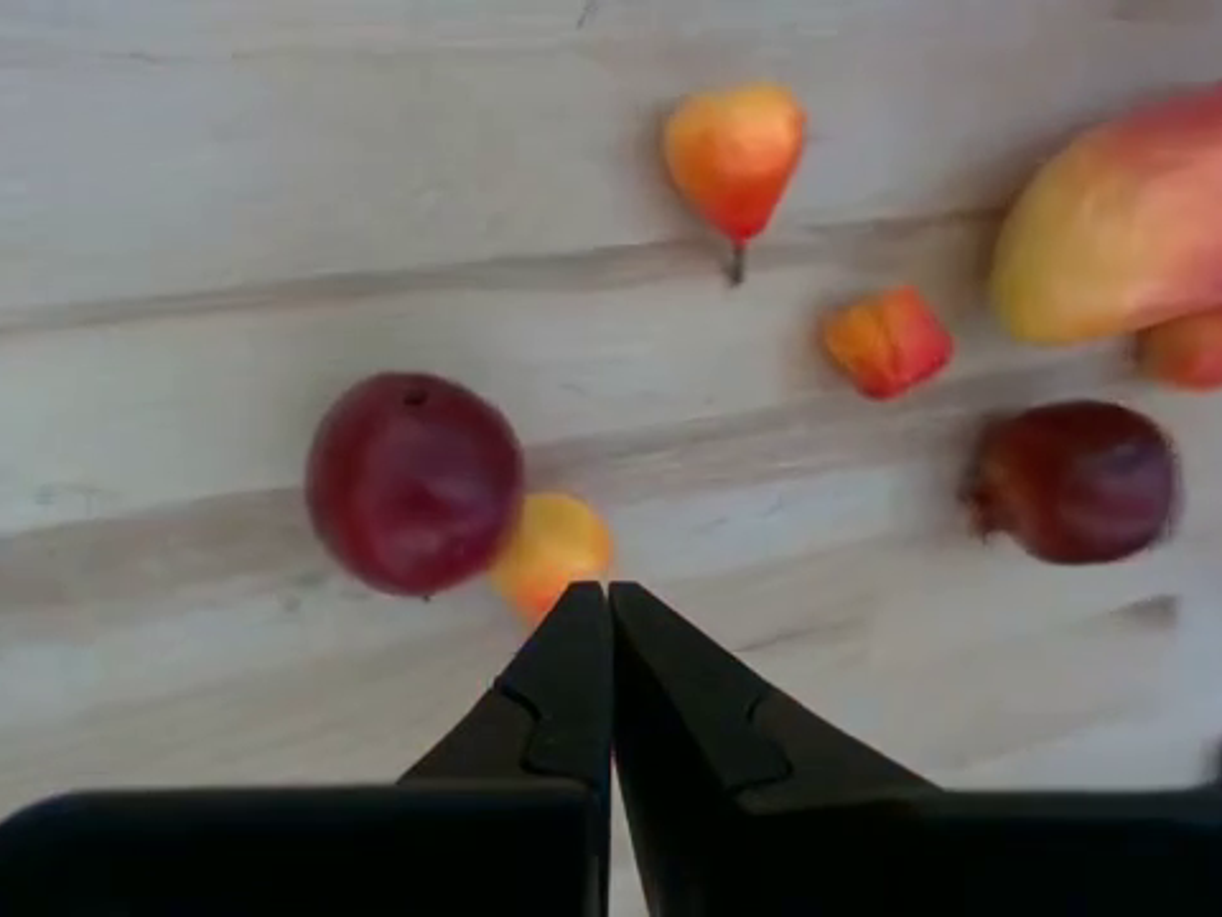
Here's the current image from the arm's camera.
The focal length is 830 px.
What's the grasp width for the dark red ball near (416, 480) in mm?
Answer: About 44 millimeters
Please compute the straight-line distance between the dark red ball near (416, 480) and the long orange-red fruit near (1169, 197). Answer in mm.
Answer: About 190 millimeters
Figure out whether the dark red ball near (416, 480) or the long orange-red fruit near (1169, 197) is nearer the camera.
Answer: The dark red ball
